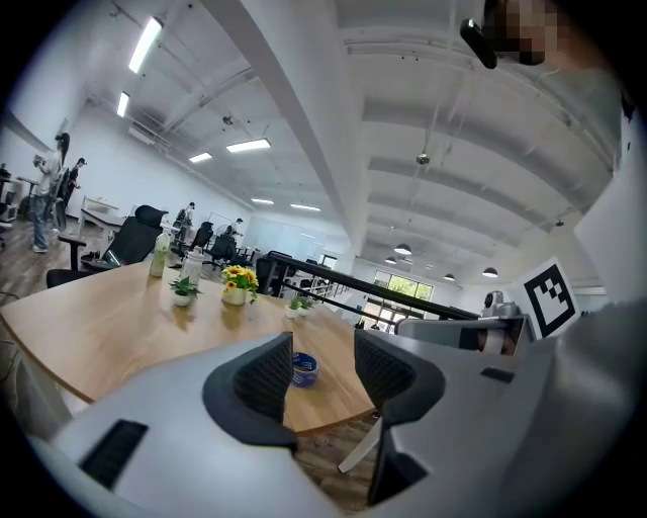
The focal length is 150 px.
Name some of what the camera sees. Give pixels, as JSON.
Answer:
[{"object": "tape", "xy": [304, 369]}]

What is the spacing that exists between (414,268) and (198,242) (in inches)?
273.25

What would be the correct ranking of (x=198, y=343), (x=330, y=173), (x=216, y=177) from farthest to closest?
(x=216, y=177) > (x=330, y=173) > (x=198, y=343)

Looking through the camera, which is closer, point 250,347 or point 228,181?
point 250,347

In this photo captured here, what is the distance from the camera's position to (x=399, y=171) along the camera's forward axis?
299.5 cm

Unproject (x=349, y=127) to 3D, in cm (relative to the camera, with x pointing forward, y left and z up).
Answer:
(177.6, -36.6, 187.7)

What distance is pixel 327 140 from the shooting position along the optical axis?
4.632 feet

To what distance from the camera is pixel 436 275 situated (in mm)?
5532

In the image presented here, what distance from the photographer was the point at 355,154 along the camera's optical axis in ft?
7.722

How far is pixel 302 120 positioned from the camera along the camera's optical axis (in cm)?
104.5

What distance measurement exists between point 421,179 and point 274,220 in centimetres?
514.6

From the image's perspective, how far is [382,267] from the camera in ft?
19.195

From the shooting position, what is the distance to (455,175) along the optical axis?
2.546 meters

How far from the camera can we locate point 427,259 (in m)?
5.717

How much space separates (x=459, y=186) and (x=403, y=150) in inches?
62.18

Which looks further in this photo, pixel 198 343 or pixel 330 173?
pixel 330 173

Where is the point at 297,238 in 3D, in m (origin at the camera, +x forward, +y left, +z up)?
(5.603, 0.965, 0.778)

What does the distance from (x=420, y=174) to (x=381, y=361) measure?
4107 millimetres
